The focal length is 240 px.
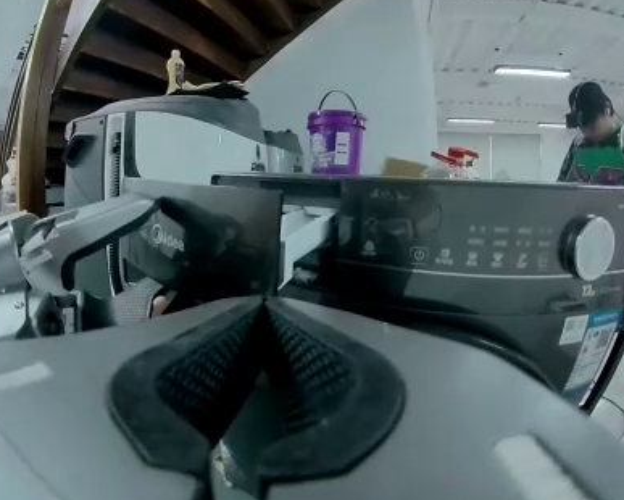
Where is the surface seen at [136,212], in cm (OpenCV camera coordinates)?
(-12.4, -2.1, 14.5)

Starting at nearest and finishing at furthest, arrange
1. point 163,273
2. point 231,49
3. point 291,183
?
point 163,273, point 291,183, point 231,49

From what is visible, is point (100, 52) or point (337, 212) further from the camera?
point (100, 52)

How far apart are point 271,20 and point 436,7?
61.22 inches

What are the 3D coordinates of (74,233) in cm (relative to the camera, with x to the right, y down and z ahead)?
(-15.1, 0.0, 11.5)

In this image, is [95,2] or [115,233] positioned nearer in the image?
[115,233]

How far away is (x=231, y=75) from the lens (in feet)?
4.734

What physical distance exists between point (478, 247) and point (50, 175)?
89.30 inches

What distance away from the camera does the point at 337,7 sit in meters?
1.224

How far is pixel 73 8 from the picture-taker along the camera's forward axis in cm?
50.2

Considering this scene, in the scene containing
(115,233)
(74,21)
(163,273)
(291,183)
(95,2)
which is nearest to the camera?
(115,233)

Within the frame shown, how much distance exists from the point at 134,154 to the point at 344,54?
5.273ft

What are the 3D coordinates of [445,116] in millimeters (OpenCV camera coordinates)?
(3243, -2845, 4861)

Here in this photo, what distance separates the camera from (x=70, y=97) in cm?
83.7

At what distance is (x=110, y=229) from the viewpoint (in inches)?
5.16

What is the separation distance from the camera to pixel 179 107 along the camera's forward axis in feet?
1.565

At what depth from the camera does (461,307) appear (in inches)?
10.04

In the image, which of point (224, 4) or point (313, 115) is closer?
point (313, 115)

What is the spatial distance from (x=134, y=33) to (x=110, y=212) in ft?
4.938

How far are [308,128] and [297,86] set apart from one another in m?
1.224

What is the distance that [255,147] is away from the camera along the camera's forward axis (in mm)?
700

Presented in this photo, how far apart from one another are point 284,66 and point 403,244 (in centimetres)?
183.8

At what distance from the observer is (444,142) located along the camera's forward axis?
5.153 m
